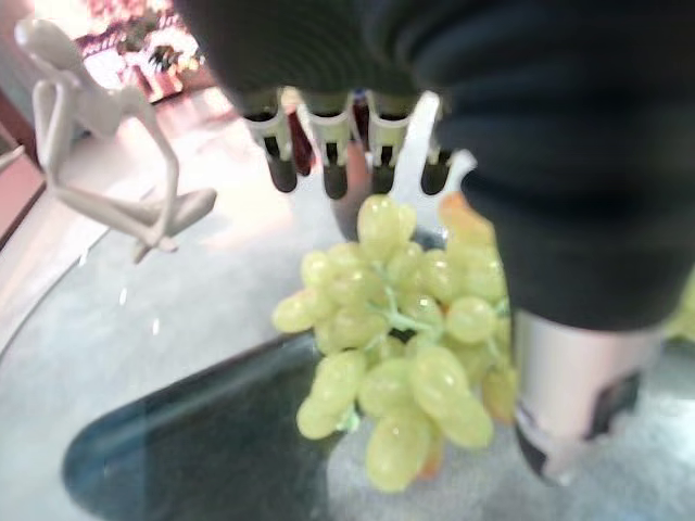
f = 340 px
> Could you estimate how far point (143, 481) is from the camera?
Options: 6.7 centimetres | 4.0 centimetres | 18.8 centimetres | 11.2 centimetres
18.8 centimetres
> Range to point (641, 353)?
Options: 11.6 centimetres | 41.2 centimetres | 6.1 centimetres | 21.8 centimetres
6.1 centimetres
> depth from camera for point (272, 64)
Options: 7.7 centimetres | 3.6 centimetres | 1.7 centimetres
7.7 centimetres
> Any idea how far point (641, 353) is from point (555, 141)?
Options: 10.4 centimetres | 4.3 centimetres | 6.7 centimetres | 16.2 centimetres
4.3 centimetres
